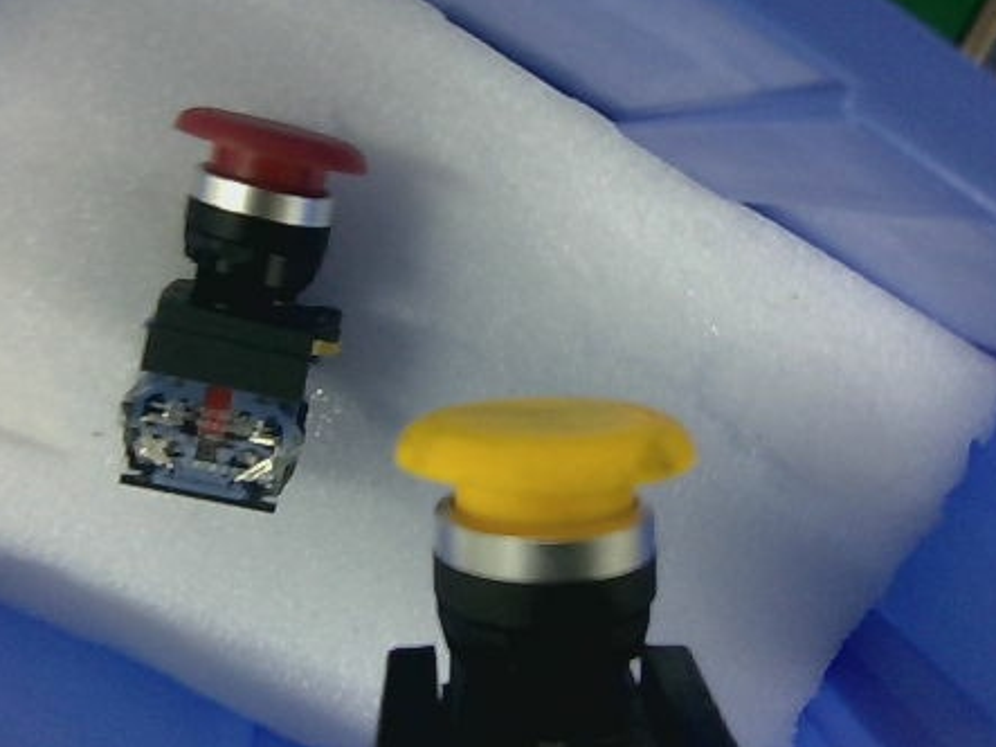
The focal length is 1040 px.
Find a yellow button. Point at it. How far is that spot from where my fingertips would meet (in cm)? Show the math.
Where the fingertips would meet: at (536, 713), depth ≈ 16.0 cm
Yellow button: at (536, 469), depth ≈ 12.3 cm
Forward = object depth − fingertip depth = 12.3 − 16.0 = -3.7 cm
Right of the fingertips ≈ -0.3 cm
Down from the fingertips ≈ -4.2 cm
Distance = √(forward² + right² + down²) = √((-3.7)² + (-0.3)² + (-4.2)²) = 5.6 cm
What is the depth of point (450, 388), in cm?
24.3
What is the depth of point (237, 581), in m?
0.25
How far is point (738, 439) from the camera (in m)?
0.25
